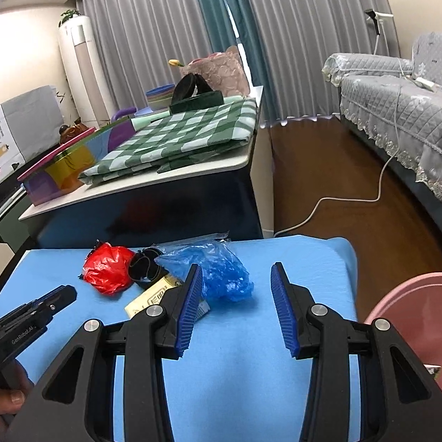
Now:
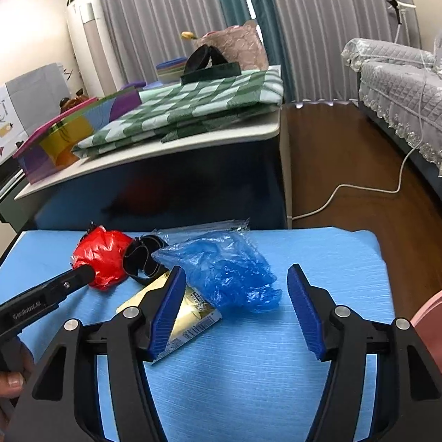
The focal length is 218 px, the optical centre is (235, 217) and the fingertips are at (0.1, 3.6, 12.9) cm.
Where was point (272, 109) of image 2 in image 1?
[242, 144]
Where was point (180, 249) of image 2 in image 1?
[176, 254]
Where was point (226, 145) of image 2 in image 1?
[209, 175]
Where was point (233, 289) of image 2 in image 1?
[215, 282]
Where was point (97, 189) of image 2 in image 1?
[101, 211]
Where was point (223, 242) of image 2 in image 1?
[207, 248]
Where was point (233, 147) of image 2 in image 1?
[214, 176]
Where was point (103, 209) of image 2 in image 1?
[106, 228]
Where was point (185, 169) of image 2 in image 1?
[177, 194]
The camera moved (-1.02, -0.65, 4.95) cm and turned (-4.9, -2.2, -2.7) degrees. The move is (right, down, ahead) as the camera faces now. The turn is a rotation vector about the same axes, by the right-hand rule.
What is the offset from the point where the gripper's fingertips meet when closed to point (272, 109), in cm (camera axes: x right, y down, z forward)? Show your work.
In image 1: (242, 144)
Lens distortion: too large to triangulate
Depth by eye ≈ 15.3 cm
Right of the camera ≈ 2.9 cm
Down from the camera ≈ -8.4 cm
From the fingertips = (right, down, depth) − fingertips = (2.9, -8.4, 15.3) − (0.1, 3.6, 12.9) = (2.8, -12.0, 2.4) cm
Is that point where the fingertips would close? no
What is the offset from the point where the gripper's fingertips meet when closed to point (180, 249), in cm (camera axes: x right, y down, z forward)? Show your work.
In image 1: (176, 254)
Lens distortion: small
Without the rotation = (176, 254) rotated by (4.9, 2.2, 2.7) degrees = (184, 232)
Shift in y = 232 − 249 = -17 px
Pixels from centre = 232 − 217 = 15 px
Depth = (focal length × move down − pixels from centre × move ahead) ÷ shift = (218 × (-0.65) − 15 × 4.95) ÷ (-17) = (-141.7 − 74.25) ÷ (-17) = -215.95 ÷ (-17) = 12.7 cm
Right of the camera = (x − centre x) × depth ÷ focal length = (180 − 235) × 12.7 ÷ 218 = -3.2 cm
Down from the camera = (y − centre y) × depth ÷ focal length = (249 − 217) × 12.7 ÷ 218 = 1.9 cm
From the fingertips = (right, down, depth) − fingertips = (-3.2, 1.9, 12.7) − (0.1, 3.6, 12.9) = (-3.3, -1.7, -0.2) cm
Is that point where the fingertips would close? maybe
